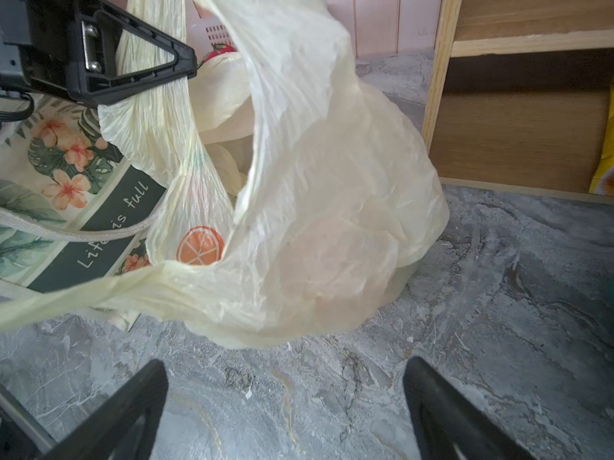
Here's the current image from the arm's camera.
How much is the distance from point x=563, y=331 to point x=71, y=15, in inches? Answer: 17.8 in
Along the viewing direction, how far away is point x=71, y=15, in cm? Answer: 15.3 cm
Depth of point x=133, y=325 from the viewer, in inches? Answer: 14.1 in
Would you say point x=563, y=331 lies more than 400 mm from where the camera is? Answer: no
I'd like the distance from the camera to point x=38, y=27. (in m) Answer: 0.136 m
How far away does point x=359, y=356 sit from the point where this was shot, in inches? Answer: 11.0 in
